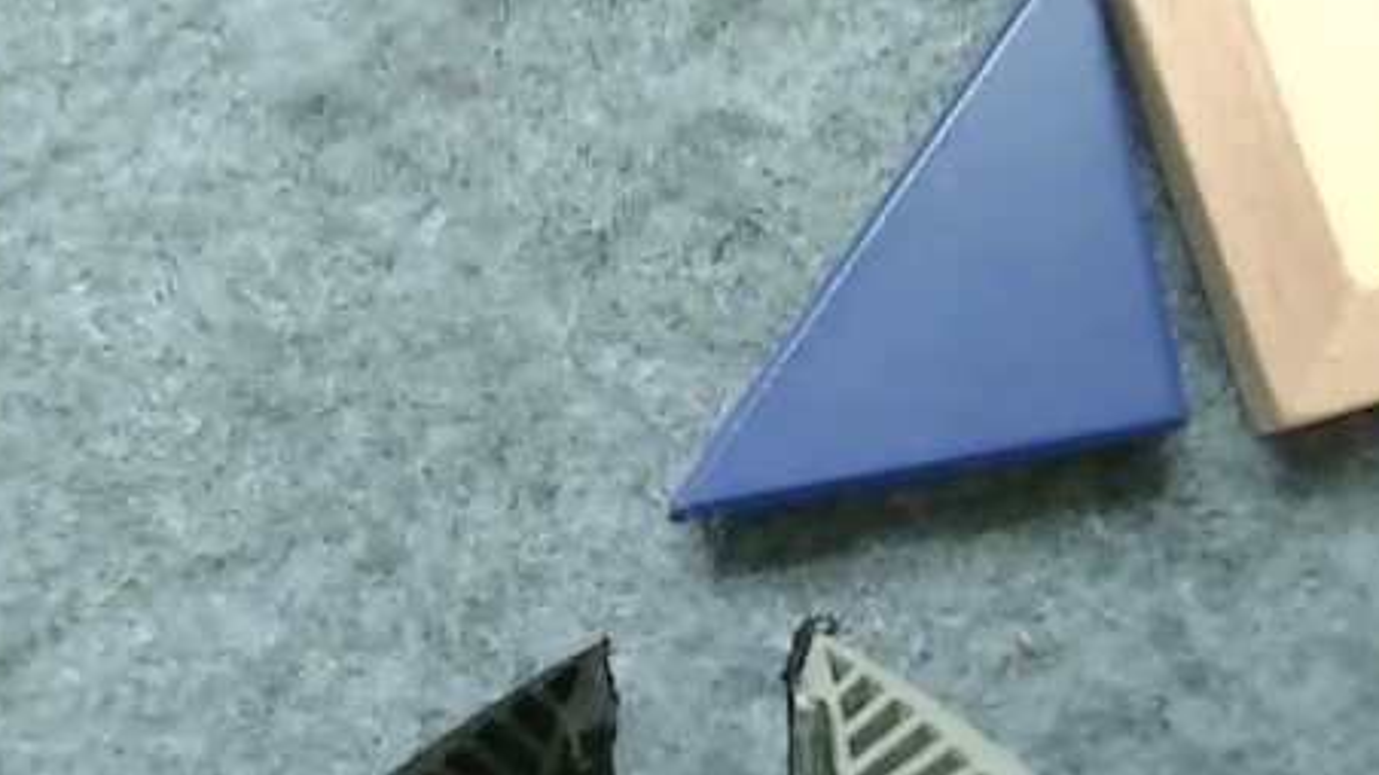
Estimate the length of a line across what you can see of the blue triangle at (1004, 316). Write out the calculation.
True size ≈ 3.3 cm
Edge pixels: (867, 220), (1163, 429)
Size in the image = √((1163 − 867)² + (429 − 220)²) = 362 px
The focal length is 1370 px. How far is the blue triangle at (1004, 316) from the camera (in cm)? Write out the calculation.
Depth = focal length × true size ÷ size in the image = 1370 × 3.3 ÷ 362 = 12.5 cm
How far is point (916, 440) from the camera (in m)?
0.12
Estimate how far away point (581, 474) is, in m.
0.14
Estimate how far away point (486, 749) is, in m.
0.11
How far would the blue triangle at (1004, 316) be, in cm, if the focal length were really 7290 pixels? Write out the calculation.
Depth = focal length × true size ÷ size in the image = 7290 × 3.3 ÷ 362 = 66.5 cm
